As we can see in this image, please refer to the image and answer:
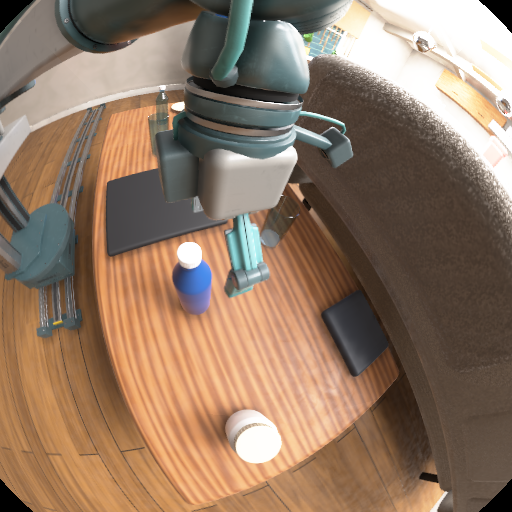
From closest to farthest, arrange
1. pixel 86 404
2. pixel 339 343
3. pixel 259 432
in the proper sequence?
pixel 259 432, pixel 339 343, pixel 86 404

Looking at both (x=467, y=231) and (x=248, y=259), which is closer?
(x=248, y=259)

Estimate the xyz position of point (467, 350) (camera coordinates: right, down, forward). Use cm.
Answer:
(49.3, 22.0, 25.3)

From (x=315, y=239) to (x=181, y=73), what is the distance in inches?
127.27

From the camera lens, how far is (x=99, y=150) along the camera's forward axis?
4.020 ft

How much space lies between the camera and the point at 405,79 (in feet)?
9.25

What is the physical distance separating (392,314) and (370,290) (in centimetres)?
15.3

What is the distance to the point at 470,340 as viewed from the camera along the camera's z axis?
0.25 meters

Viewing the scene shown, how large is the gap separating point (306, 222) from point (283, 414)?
0.55 meters

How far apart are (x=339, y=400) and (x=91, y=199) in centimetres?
158.2

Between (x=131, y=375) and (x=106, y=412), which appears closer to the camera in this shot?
(x=131, y=375)

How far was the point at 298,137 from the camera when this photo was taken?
12.1cm

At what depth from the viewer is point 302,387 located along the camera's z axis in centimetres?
39.0

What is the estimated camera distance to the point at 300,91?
2.61 inches

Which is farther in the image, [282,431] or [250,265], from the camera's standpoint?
[282,431]

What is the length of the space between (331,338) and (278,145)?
493mm

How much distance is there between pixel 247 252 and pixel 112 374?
91.8cm

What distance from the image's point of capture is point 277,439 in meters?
0.24

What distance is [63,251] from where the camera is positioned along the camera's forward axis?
2.044 feet

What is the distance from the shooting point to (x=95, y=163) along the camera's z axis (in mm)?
1145

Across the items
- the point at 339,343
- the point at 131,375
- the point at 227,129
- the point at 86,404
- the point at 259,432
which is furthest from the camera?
the point at 86,404

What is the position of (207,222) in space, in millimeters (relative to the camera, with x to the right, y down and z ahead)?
(-128, -89, 527)

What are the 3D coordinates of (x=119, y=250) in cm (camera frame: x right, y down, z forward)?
(-33.9, -1.4, 43.0)
